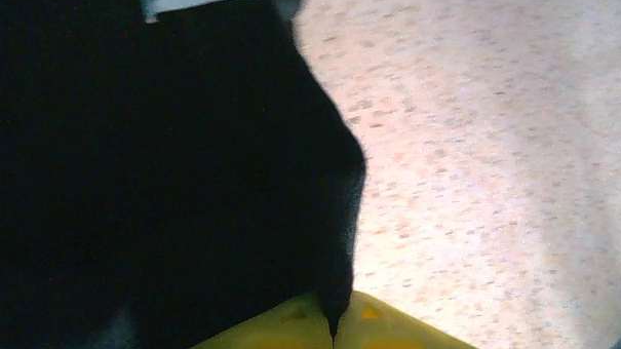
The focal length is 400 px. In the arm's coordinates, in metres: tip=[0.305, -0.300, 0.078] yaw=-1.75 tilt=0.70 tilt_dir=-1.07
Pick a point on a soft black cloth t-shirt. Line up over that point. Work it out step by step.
Soft black cloth t-shirt: at (154, 180)
Going straight down, the gripper lands at: (257, 265)
Error right in the picture ≈ -0.030 m
Error up in the picture ≈ 0.029 m
Picture right, in the arm's axes = (cos(yaw), sin(yaw)) = (cos(-1.75), sin(-1.75)) = (-0.178, -0.984)
Picture up, in the arm's axes = (-sin(yaw), cos(yaw)) = (0.984, -0.178)
Move = error right · picture right + error up · picture up = -0.030 · (-0.178, -0.984) + 0.029 · (0.984, -0.178) = (0.034, 0.024) m
New position = tip + move = (0.305, -0.300) + (0.034, 0.024) = (0.339, -0.276) m
Distance to move = √(0.034² + 0.024²) = 0.042 m
Lined up already (within 0.02 m)? 0.042 ≥ 0.02, so no
